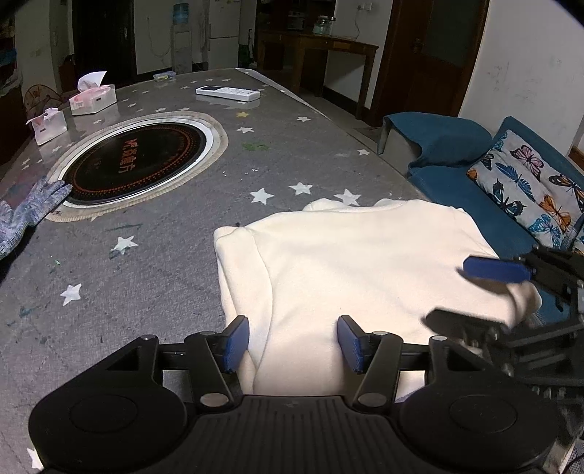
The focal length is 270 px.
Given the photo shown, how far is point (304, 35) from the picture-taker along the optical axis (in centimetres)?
150.8

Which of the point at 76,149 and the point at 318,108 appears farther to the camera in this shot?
the point at 318,108

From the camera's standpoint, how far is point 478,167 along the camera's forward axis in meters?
1.034

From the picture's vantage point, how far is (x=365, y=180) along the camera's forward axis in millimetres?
317

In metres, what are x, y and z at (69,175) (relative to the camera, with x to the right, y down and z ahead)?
(-0.338, -0.121, 0.291)

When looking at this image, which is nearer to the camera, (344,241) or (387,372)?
(387,372)

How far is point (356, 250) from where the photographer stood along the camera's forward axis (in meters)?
0.203

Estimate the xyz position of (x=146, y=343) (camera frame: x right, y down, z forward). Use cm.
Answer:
(-5.6, 3.3, 8.8)

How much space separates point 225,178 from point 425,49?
2278 millimetres

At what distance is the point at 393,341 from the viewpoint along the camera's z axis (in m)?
0.099

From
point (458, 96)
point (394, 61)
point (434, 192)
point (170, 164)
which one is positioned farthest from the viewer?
point (394, 61)

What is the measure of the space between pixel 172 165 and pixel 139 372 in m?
0.309

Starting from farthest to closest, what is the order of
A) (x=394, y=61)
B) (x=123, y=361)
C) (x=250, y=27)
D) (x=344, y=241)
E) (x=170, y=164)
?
(x=250, y=27), (x=394, y=61), (x=170, y=164), (x=344, y=241), (x=123, y=361)

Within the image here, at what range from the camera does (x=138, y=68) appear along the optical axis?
304.3 centimetres

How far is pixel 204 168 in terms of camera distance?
0.994 ft

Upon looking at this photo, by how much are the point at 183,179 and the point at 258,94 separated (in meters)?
0.328

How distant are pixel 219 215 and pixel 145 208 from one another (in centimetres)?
8.4

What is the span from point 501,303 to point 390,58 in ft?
7.649

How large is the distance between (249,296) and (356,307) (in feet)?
0.224

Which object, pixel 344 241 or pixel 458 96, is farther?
pixel 458 96

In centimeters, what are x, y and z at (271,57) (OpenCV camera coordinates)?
(-31.6, -285.2, 310.6)

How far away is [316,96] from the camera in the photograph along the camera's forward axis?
270.3 cm

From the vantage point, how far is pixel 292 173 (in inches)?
12.10
